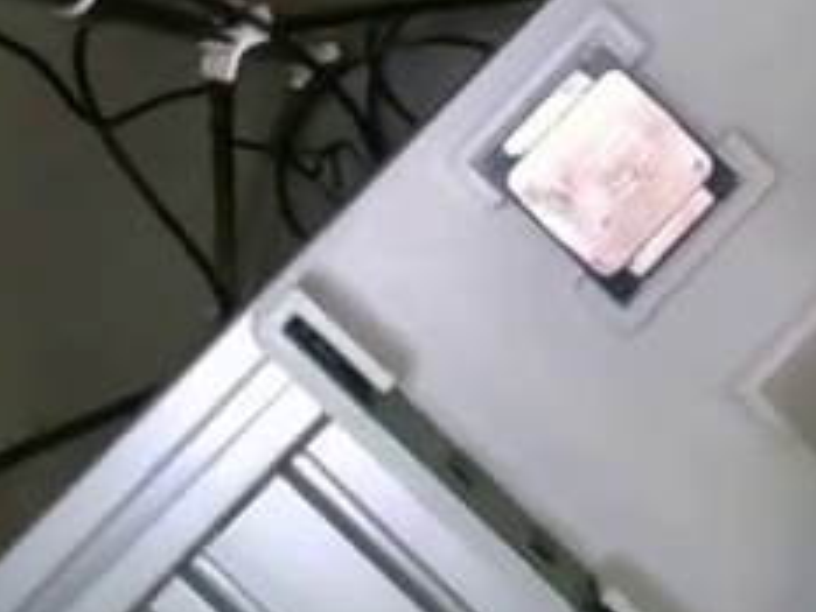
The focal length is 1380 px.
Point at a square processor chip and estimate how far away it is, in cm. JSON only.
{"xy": [600, 162], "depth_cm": 35.3}
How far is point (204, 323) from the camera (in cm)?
122.9
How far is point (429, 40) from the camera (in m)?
1.228
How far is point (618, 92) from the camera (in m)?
0.352
